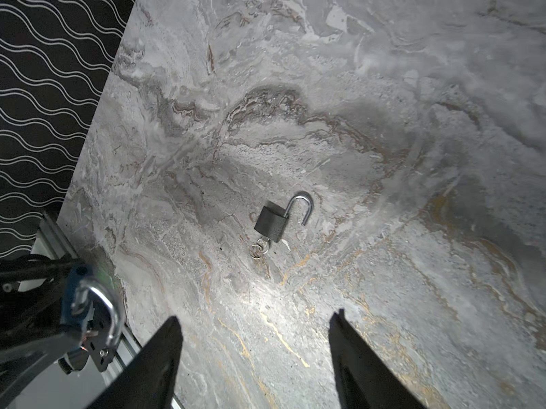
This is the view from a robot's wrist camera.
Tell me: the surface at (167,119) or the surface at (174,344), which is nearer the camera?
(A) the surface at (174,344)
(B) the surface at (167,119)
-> A
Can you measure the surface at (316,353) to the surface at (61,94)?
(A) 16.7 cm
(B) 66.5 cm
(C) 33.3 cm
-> B
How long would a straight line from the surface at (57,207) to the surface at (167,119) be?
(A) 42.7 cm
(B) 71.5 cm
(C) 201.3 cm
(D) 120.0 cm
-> A
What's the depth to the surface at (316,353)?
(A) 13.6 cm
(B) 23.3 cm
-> B
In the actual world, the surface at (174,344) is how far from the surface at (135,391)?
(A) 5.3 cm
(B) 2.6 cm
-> B
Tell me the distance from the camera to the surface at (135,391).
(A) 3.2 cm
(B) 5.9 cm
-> B
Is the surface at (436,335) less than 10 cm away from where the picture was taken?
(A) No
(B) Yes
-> A
